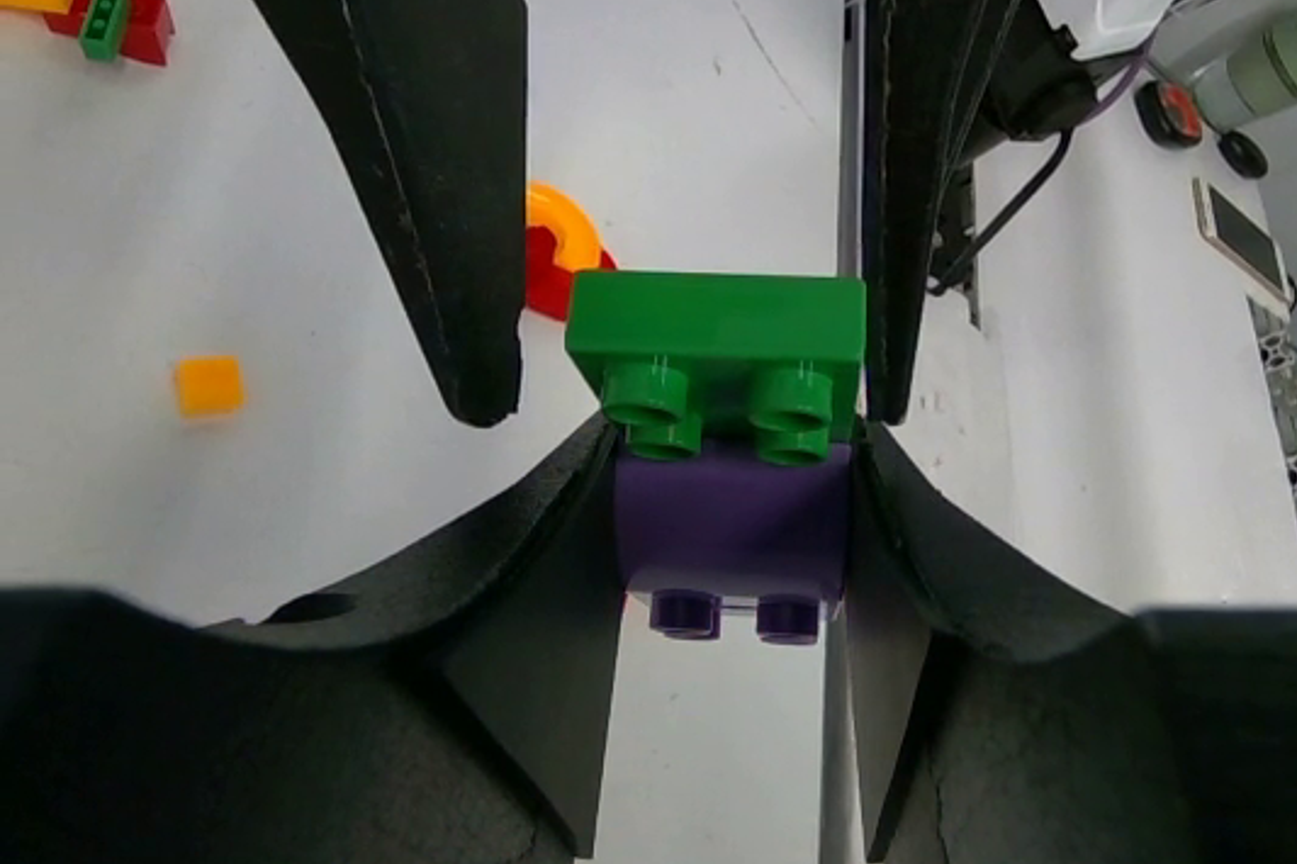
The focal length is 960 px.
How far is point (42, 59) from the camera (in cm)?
30.3
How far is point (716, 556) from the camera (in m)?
0.124
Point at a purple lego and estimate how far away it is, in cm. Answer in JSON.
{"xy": [721, 529], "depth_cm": 12.3}
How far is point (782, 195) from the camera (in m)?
0.515
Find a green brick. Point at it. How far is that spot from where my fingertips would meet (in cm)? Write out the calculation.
Where the fingertips would meet: pixel (737, 430), depth ≈ 14.9 cm
Green brick: pixel (689, 358), depth ≈ 9.9 cm
Forward = object depth − fingertip depth = 9.9 − 14.9 = -5.0 cm
Right of the fingertips ≈ -0.3 cm
Down from the fingertips ≈ -1.3 cm
Distance = √(forward² + right² + down²) = √((-5.0)² + (-0.3)² + (-1.3)²) = 5.2 cm
